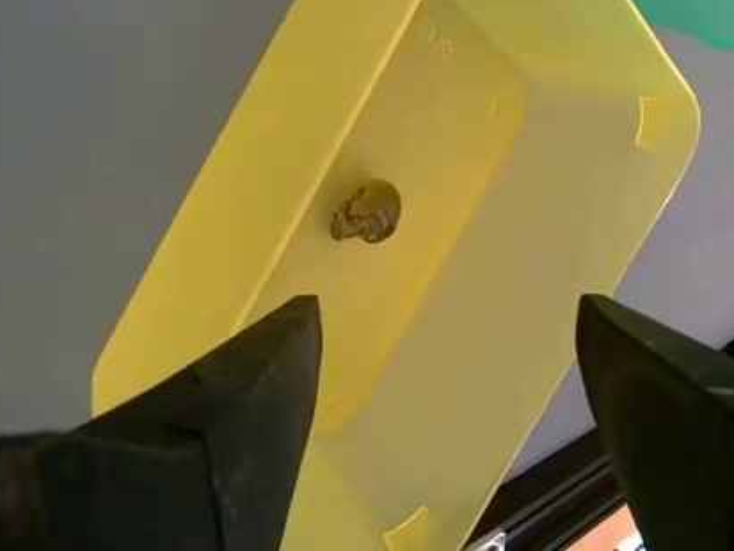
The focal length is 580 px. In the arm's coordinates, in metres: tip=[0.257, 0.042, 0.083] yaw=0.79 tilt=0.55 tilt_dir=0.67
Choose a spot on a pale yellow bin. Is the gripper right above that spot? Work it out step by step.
Pale yellow bin: pixel (468, 80)
Spot straight below the gripper: (275, 187)
Offset right in the picture ≈ 0.076 m
Offset up in the picture ≈ 0.025 m
Picture right, in the arm's axes = (cos(yaw), sin(yaw)) = (cos(0.79), sin(0.79)) = (0.704, 0.710)
Picture up, in the arm's axes = (-sin(yaw), cos(yaw)) = (-0.710, 0.704)
Move = offset right × picture right + offset up × picture up = 0.076 × (0.704, 0.710) + 0.025 × (-0.710, 0.704) = (0.036, 0.072) m
Target = tip + move = (0.257, 0.042) + (0.036, 0.072) = (0.293, 0.114) m
Length of the move = √(0.036² + 0.072²) = 0.080 m
Lined up (within 0.02 m)? 0.080 ≥ 0.02, so no
